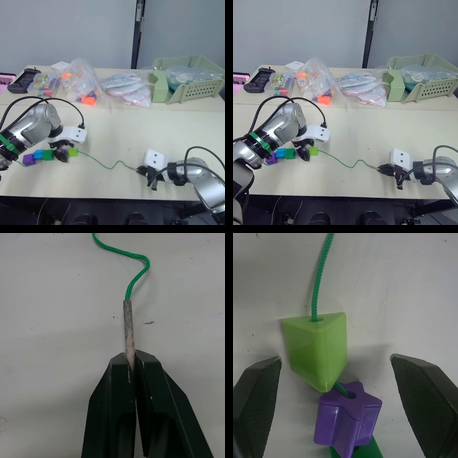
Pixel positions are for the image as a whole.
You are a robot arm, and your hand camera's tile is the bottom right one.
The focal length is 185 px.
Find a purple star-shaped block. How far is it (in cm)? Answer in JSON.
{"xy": [350, 418], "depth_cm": 9.2}
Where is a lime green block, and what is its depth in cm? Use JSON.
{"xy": [317, 347], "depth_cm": 8.0}
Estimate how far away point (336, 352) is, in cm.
9.1
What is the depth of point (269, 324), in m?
0.097
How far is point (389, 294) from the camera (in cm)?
10.0
